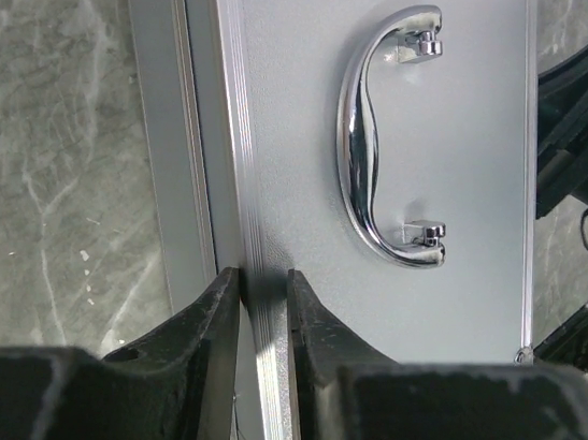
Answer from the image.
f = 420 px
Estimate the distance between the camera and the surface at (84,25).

Roughly 24.8 centimetres

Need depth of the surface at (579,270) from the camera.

Roughly 52.7 centimetres

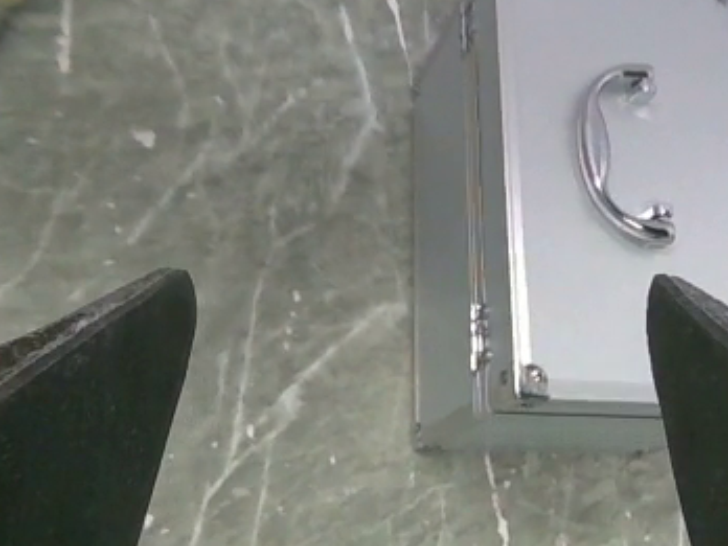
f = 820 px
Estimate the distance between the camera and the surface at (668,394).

Roughly 13.5 centimetres

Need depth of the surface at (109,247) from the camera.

Roughly 48.9 centimetres

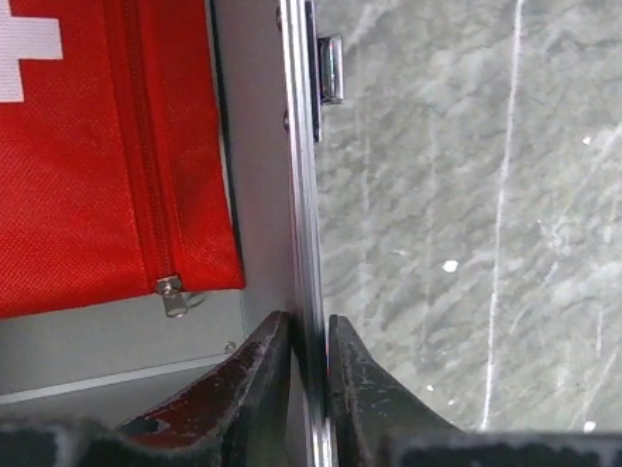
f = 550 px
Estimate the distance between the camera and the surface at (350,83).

Roughly 24.0 centimetres

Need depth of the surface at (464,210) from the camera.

Roughly 27.1 centimetres

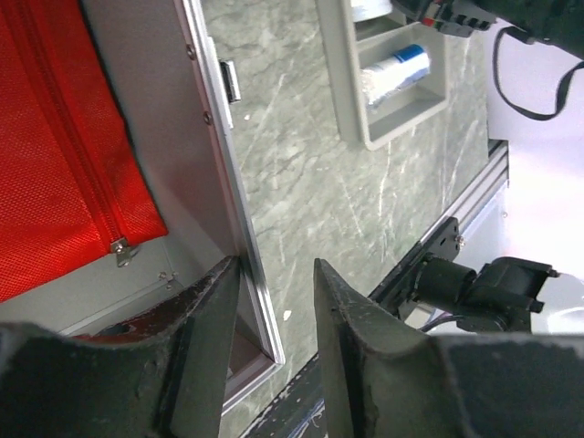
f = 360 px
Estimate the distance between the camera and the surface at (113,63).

Roughly 17.6 centimetres

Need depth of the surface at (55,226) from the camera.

Roughly 19.3 centimetres

